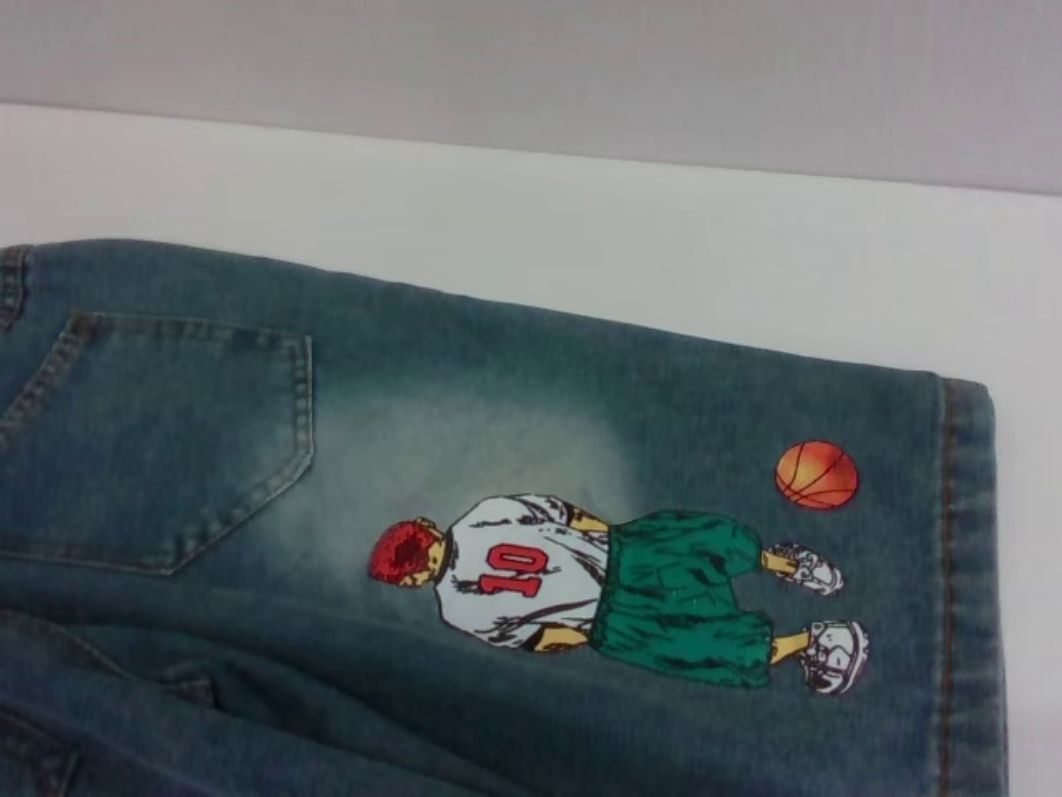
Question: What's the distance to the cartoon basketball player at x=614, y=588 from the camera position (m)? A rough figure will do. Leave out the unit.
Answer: 0.33

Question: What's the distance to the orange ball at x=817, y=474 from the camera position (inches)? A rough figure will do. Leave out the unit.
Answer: 14

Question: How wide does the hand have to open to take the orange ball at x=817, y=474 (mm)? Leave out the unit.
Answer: 27

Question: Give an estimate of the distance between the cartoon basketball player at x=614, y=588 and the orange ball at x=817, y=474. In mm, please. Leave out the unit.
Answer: 82

